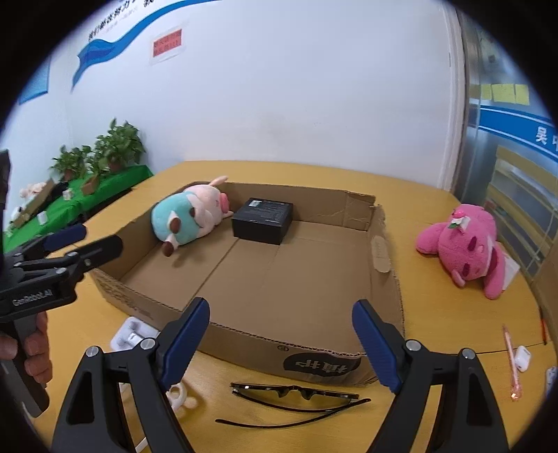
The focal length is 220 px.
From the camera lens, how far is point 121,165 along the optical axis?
1012 millimetres

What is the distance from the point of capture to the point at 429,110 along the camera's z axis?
0.607 metres

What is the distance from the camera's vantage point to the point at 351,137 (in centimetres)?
79.4

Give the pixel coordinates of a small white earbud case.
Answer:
(523, 357)

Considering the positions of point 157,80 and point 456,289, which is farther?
point 157,80

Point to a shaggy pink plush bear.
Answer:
[467, 244]

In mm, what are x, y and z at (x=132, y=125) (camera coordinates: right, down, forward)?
(-984, -755, 1017)

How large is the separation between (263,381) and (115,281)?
21.8 centimetres

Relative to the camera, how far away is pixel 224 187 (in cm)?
48.6

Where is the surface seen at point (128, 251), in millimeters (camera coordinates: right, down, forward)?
(-290, 22, 335)

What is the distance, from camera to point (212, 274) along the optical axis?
0.342 meters

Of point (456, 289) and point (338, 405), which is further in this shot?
point (456, 289)

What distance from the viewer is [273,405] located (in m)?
0.179

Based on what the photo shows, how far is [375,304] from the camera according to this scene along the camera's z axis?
27.4 centimetres

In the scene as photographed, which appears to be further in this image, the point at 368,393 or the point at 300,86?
the point at 300,86

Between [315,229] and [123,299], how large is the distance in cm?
38.1

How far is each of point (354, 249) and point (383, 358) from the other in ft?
1.107

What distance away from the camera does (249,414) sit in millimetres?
171

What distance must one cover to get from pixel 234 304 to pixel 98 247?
8.27 inches

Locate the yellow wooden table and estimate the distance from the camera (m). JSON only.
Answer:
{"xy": [435, 313], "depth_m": 0.263}
